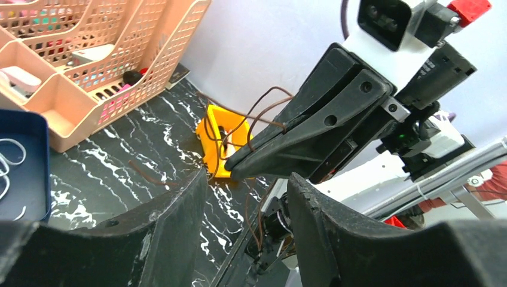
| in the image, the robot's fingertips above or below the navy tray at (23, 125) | below |
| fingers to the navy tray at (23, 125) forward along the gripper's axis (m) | 0.199 |
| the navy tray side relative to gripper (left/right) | left |
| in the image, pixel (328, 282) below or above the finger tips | below |
